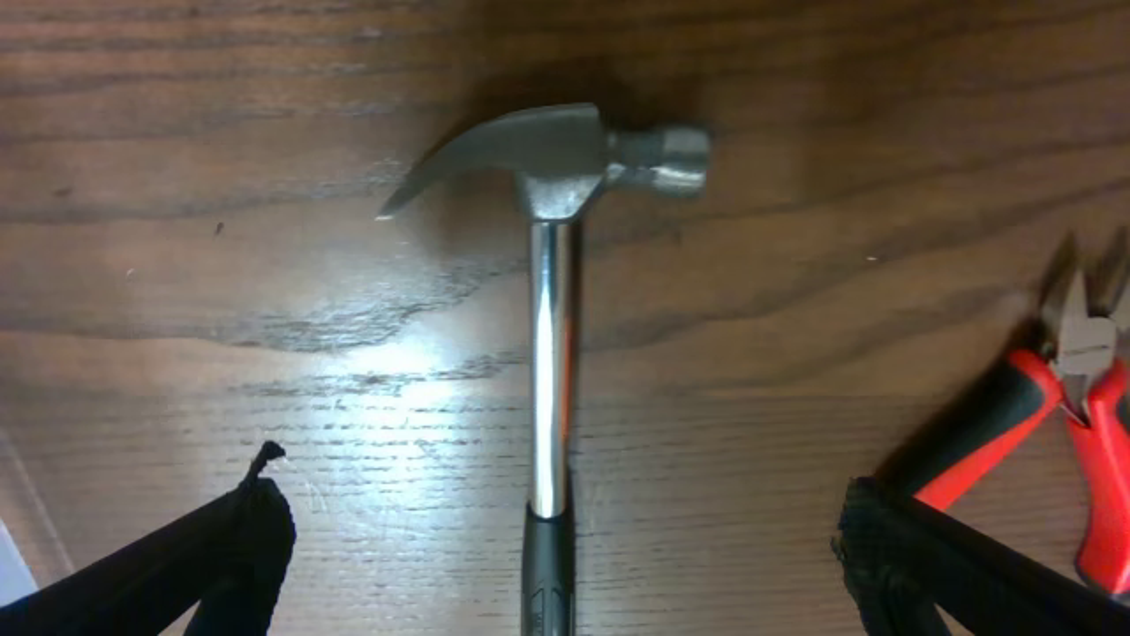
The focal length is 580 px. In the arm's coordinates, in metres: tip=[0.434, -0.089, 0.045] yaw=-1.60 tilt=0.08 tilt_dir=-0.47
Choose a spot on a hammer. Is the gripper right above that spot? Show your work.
Hammer: at (551, 318)
Where the gripper would land: (553, 384)
Gap right in the image ≈ 0.000 m
Gap up in the image ≈ 0.017 m
Image right, in the arm's axes = (cos(yaw), sin(yaw)) = (cos(-1.60), sin(-1.60)) = (-0.029, -1.000)
Image up, in the arm's axes = (-sin(yaw), cos(yaw)) = (1.000, -0.029)
Move = gap right × image right + gap up × image up = 0.000 × (-0.029, -1.000) + 0.017 × (1.000, -0.029) = (0.017, 0.000) m
Target = tip + move = (0.434, -0.089) + (0.017, 0.000) = (0.451, -0.089) m
Length of the move = √(0.017² + 0.000²) = 0.017 m
Lined up (within 0.02 m)? 0.017 < 0.02, so yes
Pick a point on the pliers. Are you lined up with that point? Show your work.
Pliers: at (1042, 407)
Where the gripper would land: (553, 384)
Gap right in the image ≈ 0.117 m
Gap up in the image ≈ -0.003 m
Image right, in the arm's axes = (cos(yaw), sin(yaw)) = (cos(-1.60), sin(-1.60)) = (-0.029, -1.000)
Image up, in the arm's axes = (-sin(yaw), cos(yaw)) = (1.000, -0.029)
Move = gap right × image right + gap up × image up = 0.117 × (-0.029, -1.000) + (-0.003) × (1.000, -0.029) = (-0.006, -0.117) m
Target = tip + move = (0.434, -0.089) + (-0.006, -0.117) = (0.428, -0.206) m
Length of the move = √((-0.006)² + (-0.117)²) = 0.117 m
Lined up (within 0.02 m)? 0.117 ≥ 0.02, so no
